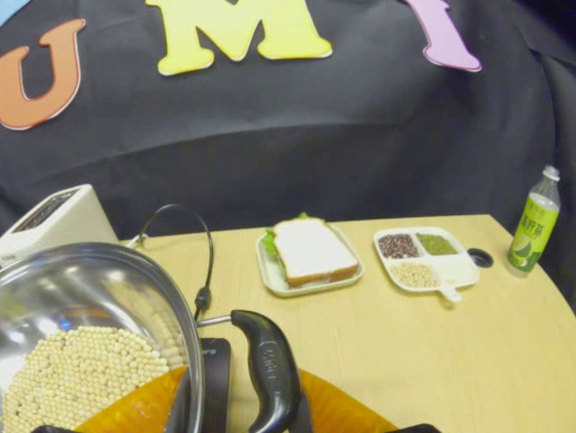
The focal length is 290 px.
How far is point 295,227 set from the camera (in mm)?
492

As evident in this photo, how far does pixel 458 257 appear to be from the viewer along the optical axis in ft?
1.422

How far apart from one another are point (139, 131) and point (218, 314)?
0.475 meters

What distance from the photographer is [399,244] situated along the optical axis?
480 mm

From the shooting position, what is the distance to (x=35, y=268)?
18.9 centimetres

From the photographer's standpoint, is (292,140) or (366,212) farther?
(366,212)

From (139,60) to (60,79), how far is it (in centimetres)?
19.0

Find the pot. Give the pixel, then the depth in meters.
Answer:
[52,297], 0.195 meters

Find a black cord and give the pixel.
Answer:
(203, 300)

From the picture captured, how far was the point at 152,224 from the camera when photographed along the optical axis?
65.6 centimetres

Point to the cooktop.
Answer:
(214, 378)

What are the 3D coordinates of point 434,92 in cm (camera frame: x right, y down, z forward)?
(37.0, -35.4, 56.8)

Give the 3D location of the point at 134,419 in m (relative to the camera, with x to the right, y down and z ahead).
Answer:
(-0.053, 0.083, 0.068)

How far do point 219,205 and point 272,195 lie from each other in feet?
0.422

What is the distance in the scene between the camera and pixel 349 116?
0.597 meters

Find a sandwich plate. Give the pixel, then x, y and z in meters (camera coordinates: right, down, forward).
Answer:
(312, 259), at (0.038, 0.070, 0.420)

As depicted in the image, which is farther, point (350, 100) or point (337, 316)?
point (350, 100)

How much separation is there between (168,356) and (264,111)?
1.821ft

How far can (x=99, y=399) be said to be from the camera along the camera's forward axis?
5.32 inches

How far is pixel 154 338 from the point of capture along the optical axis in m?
0.187

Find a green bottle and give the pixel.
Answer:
[532,221]

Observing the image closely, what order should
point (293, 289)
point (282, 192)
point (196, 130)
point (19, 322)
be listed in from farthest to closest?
1. point (282, 192)
2. point (196, 130)
3. point (293, 289)
4. point (19, 322)
